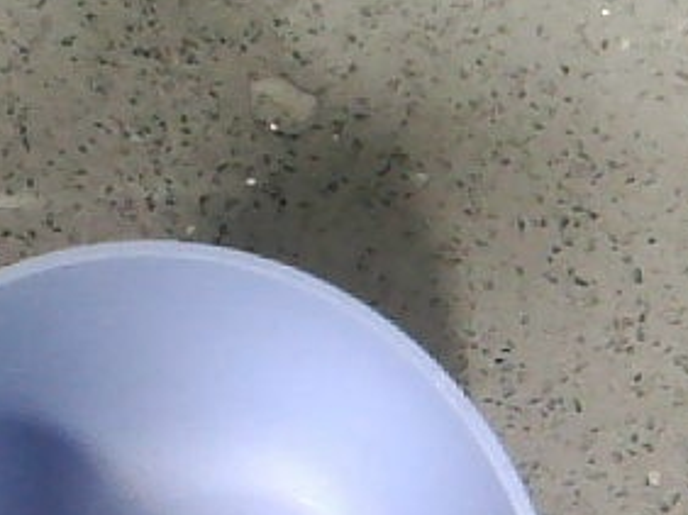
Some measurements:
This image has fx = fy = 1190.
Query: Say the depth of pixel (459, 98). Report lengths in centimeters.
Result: 29.0 centimetres
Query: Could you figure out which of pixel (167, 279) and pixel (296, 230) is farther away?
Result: pixel (296, 230)
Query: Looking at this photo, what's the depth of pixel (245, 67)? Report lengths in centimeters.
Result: 30.1 centimetres
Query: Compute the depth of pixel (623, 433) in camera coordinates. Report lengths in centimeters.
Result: 26.7 centimetres
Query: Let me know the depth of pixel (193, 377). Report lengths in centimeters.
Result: 25.3 centimetres
